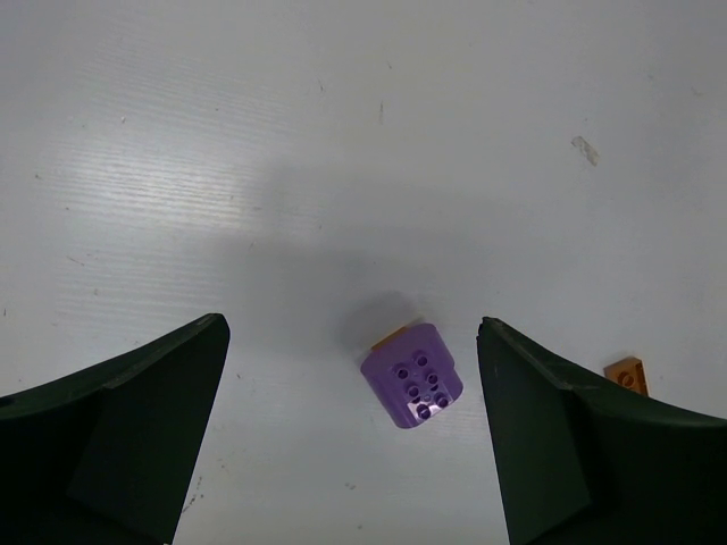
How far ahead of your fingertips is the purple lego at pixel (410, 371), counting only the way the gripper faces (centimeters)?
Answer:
6.2 cm
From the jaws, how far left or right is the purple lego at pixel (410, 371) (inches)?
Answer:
right 1.5 in
